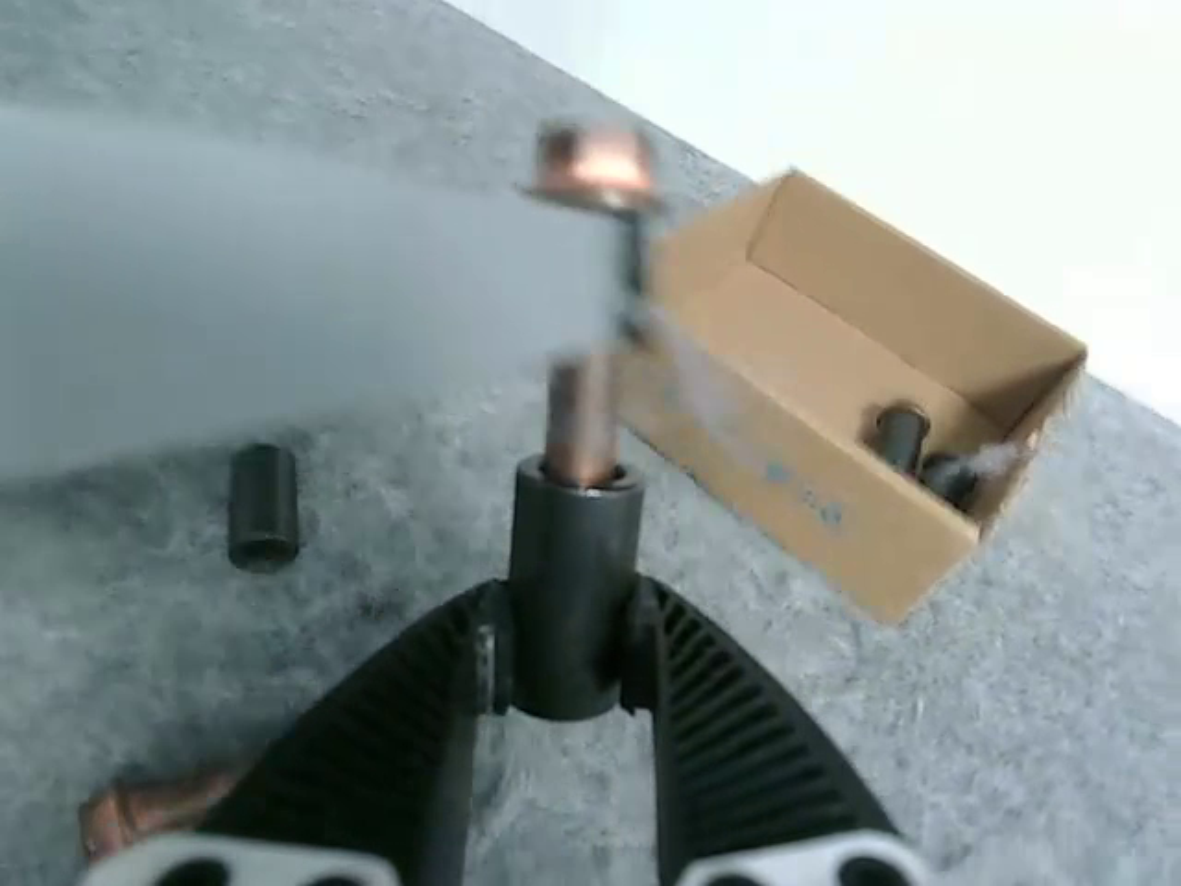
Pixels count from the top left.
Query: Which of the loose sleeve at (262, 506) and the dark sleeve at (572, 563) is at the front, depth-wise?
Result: The dark sleeve
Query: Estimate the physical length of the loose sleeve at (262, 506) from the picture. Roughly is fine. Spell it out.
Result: Four centimetres
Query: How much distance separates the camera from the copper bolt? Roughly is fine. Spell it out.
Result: Eleven centimetres
